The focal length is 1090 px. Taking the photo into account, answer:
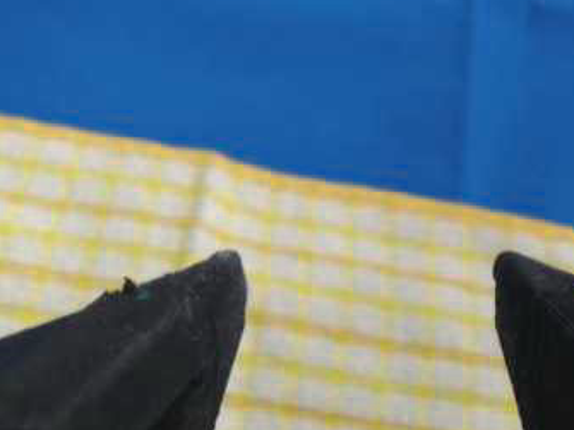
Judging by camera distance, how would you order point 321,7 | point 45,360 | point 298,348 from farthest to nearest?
point 321,7
point 298,348
point 45,360

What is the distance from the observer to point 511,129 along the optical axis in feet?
1.263

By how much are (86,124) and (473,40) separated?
14.4 centimetres

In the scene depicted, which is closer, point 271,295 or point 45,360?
point 45,360

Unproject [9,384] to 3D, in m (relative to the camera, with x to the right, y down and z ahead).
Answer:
(-0.023, 0.014, 0.093)

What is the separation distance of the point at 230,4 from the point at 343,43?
0.043 meters

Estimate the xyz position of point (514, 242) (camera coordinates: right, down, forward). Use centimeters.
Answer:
(7.6, 0.9, 35.9)

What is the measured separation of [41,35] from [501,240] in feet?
0.565

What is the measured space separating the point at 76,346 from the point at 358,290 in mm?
246

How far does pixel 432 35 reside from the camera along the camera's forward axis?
15.83 inches

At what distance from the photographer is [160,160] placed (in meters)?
0.363

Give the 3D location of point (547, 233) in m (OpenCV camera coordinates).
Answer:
(0.088, 0.006, 0.363)

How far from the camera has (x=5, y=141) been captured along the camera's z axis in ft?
1.182

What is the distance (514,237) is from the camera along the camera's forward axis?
361 mm

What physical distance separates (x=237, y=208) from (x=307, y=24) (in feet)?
0.270

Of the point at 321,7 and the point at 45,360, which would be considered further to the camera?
the point at 321,7

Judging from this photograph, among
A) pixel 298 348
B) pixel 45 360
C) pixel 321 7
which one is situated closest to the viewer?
pixel 45 360

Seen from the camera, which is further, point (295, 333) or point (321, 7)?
point (321, 7)

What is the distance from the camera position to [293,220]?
0.356 m

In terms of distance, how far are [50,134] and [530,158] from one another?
0.537 feet

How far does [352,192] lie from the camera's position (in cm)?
36.3

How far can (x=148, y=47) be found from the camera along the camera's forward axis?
0.385 m

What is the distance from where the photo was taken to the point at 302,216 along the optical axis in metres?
0.357
